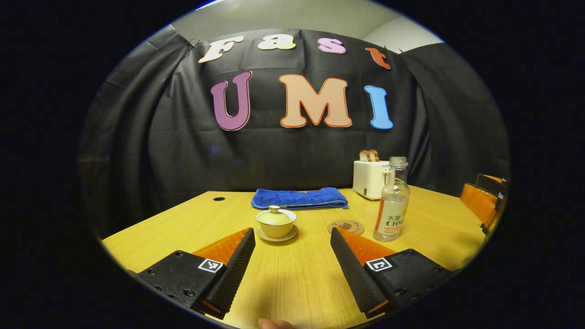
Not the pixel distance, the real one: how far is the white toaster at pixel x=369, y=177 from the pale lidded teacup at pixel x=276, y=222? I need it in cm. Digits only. 38.3
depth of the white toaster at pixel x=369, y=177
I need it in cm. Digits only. 47.1
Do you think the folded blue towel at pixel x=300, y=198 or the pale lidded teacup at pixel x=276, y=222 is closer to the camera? pale lidded teacup
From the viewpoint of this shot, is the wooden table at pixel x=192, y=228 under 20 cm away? no
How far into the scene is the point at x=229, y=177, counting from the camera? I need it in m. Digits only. 0.649
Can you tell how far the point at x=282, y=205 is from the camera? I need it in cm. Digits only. 42.3
